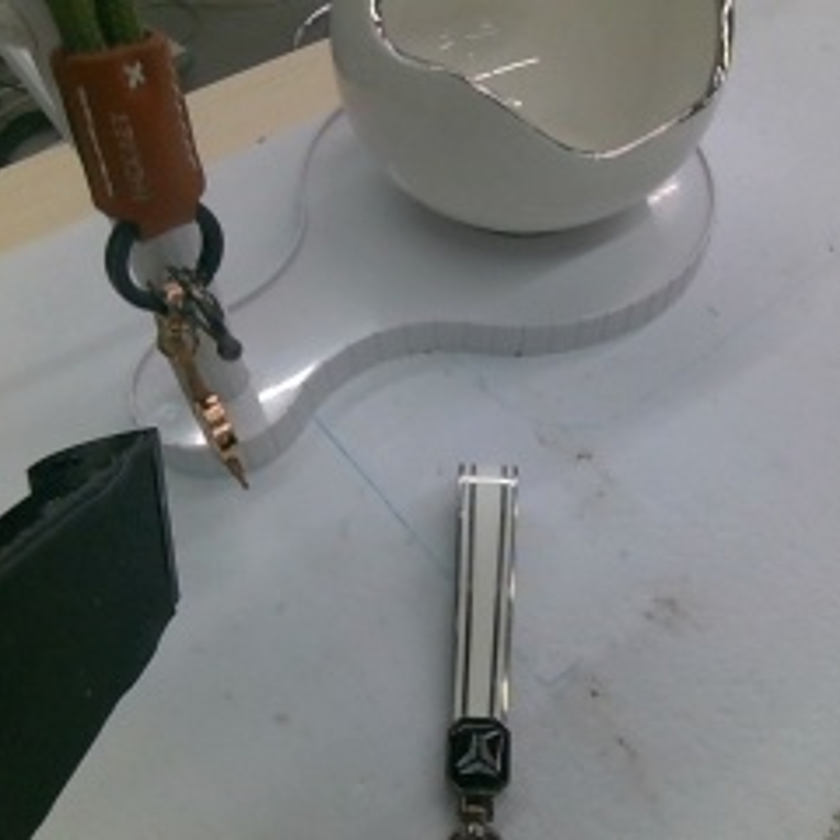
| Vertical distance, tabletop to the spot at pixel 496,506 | 0.016 m |
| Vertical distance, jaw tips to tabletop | 0.115 m |
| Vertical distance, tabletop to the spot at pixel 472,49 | 0.047 m |
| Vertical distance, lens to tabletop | 0.214 m |
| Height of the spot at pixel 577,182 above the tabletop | 0.059 m |
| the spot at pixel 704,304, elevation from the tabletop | 0.000 m |
